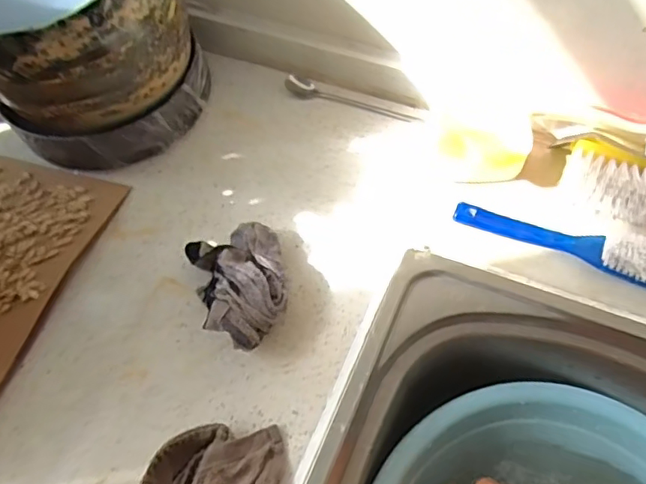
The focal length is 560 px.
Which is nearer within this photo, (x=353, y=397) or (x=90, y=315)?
(x=353, y=397)

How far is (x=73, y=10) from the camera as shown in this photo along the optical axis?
18.88 inches

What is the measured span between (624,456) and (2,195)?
0.679m

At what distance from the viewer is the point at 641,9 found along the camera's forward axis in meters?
0.433

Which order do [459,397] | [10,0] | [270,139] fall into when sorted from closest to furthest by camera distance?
[10,0], [459,397], [270,139]

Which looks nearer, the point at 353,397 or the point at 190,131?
the point at 353,397

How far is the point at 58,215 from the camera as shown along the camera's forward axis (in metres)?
0.592

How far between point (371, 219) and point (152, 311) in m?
0.220

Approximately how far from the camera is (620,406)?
1.701ft

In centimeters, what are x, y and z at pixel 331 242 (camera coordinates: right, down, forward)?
(1.0, 0.0, 55.1)

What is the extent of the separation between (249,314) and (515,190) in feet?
0.956

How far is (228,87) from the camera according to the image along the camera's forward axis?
0.663m

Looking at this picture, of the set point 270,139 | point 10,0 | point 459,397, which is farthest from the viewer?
point 270,139

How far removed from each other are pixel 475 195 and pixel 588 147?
0.118 meters

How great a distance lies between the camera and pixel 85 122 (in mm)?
574

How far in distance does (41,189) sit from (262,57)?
276 millimetres

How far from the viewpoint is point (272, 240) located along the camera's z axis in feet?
1.746

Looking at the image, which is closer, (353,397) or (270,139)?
(353,397)

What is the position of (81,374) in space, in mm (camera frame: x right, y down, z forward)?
(-204, 114, 515)

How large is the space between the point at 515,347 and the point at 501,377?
41 mm

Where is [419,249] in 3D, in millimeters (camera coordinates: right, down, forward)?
(93, 7, 530)

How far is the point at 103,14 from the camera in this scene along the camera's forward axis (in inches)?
19.33

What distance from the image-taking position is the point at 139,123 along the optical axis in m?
0.583
